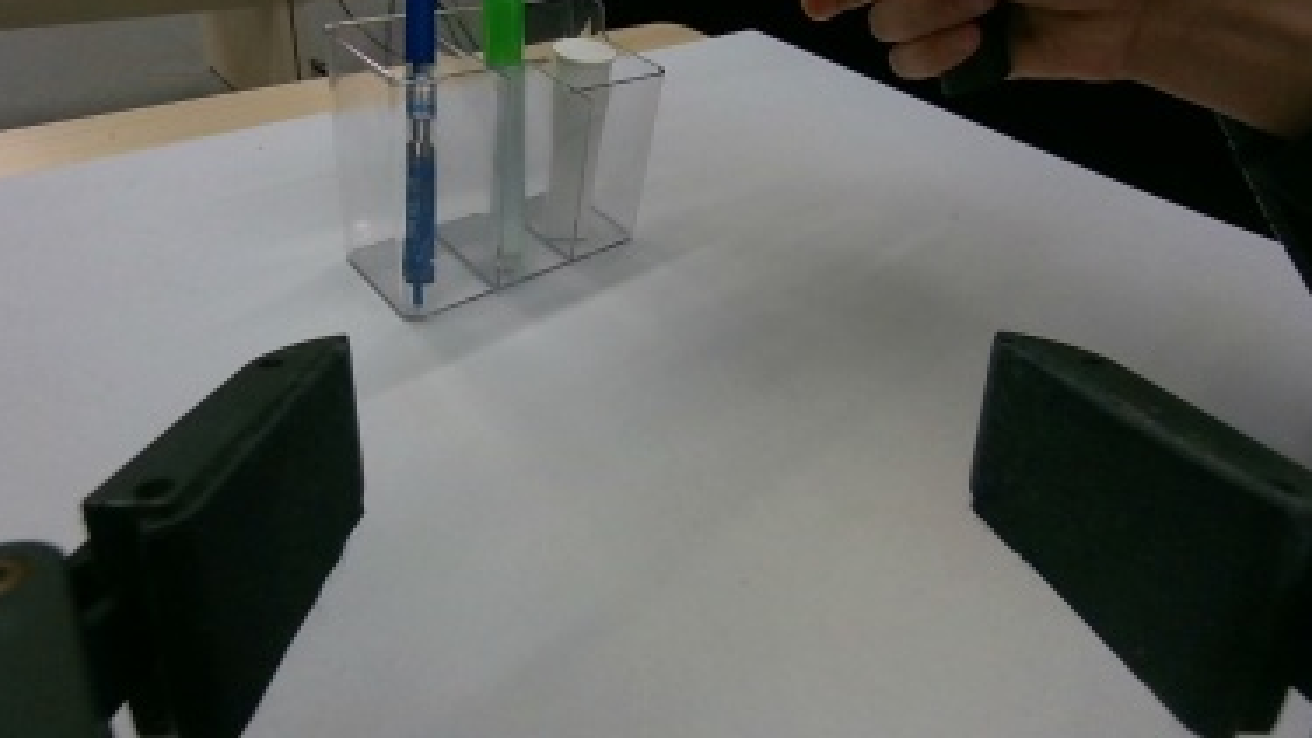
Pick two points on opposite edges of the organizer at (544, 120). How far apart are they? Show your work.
Physical span ≈ 13.1 cm
Edge pixels: (340, 173), (650, 138)
Span in the image = sqrt((650 - 340)^2 + (173 - 138)^2) = 312 px
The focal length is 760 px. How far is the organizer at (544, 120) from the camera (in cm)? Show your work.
Distance from the camera = focal length * physical span / span in the image = 760 * 13.1 / 312 = 31.9 cm
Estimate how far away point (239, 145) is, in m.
0.402
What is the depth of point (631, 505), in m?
0.249
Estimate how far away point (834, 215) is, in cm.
42.7
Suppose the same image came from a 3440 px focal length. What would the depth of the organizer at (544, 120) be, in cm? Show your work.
Distance from the camera = focal length * physical span / span in the image = 3440 * 13.1 / 312 = 144.4 cm
